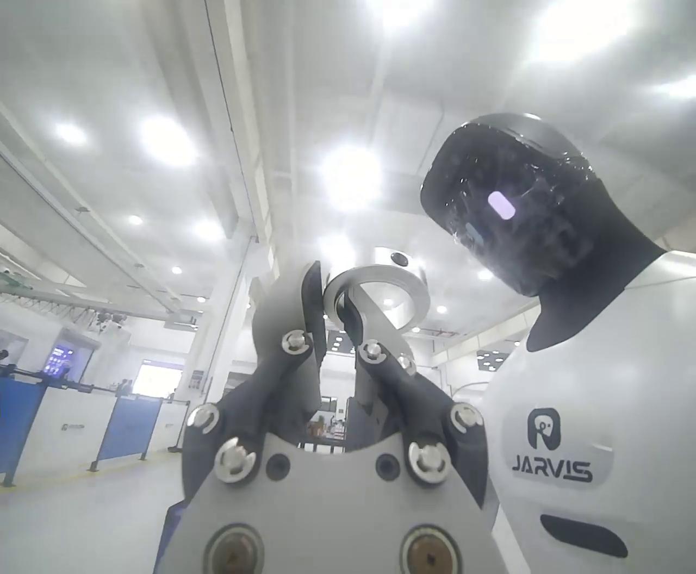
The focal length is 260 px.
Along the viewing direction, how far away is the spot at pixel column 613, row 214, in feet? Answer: approximately 0.8 feet
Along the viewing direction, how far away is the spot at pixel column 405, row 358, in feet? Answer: approximately 0.3 feet
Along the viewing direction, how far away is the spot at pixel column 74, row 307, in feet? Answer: approximately 18.7 feet
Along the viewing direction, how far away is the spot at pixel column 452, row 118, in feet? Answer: approximately 11.9 feet
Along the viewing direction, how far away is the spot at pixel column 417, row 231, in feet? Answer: approximately 18.2 feet
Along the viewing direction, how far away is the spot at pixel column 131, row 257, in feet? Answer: approximately 16.9 feet
